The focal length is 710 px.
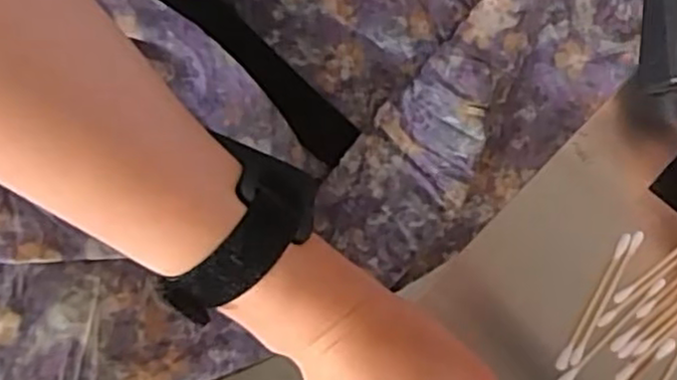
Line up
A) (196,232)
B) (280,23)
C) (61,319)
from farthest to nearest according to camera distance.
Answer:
1. (280,23)
2. (61,319)
3. (196,232)

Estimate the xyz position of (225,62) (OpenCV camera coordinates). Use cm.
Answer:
(-5.4, -6.4, 37.0)

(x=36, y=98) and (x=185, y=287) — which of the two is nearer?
(x=36, y=98)

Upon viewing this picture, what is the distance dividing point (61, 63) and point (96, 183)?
3.9 centimetres

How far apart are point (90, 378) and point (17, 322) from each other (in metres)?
0.04

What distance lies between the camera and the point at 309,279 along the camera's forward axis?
0.29 m

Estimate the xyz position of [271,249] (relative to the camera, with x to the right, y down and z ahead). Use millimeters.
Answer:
(-24, 22, 279)

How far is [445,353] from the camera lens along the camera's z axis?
0.29 m

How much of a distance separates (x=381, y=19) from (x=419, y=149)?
79 millimetres

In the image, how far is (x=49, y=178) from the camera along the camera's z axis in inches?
9.66

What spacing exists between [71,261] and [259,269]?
113mm

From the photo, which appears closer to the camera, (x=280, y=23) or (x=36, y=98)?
(x=36, y=98)

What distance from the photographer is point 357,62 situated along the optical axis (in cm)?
44.2

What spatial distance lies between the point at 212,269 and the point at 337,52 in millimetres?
205

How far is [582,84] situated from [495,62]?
0.250 feet

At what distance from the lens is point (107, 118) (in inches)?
9.56

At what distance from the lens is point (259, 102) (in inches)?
15.53

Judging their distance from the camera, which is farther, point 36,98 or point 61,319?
point 61,319

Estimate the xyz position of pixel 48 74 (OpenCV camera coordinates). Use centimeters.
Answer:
(-8.5, -3.5, 23.0)

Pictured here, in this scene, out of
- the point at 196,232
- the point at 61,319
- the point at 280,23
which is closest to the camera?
the point at 196,232

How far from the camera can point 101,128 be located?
24.1 cm

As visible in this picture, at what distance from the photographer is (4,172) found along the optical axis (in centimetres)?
24.6

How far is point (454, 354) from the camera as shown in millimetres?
287
